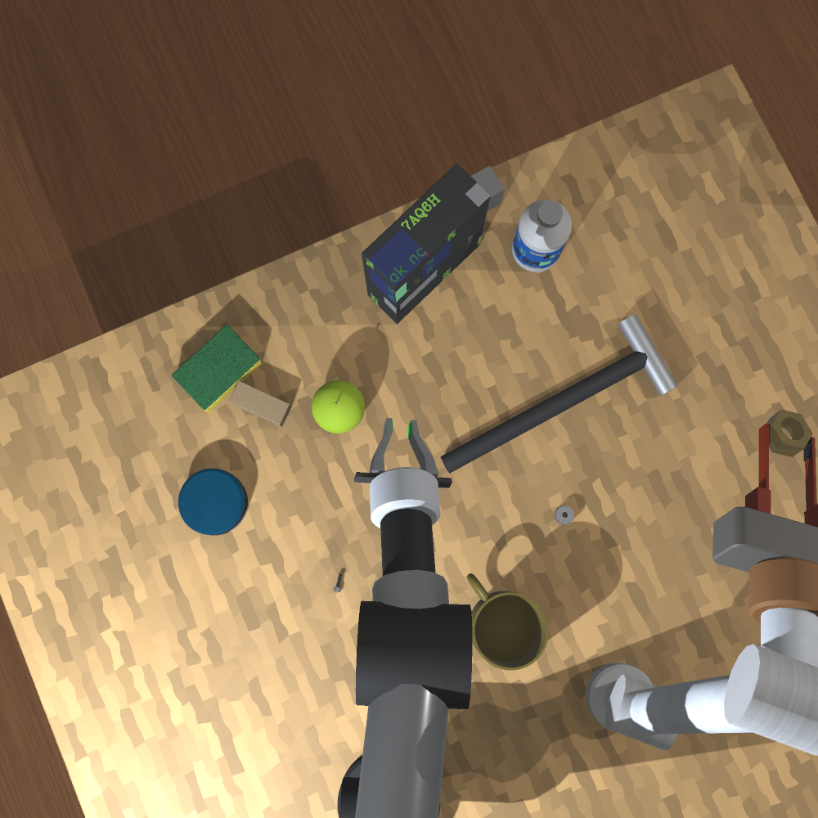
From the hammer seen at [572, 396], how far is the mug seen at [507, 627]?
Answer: about 31 cm
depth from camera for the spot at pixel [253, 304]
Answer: about 136 cm
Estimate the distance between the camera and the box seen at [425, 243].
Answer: about 118 cm
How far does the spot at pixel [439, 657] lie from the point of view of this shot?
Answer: about 91 cm
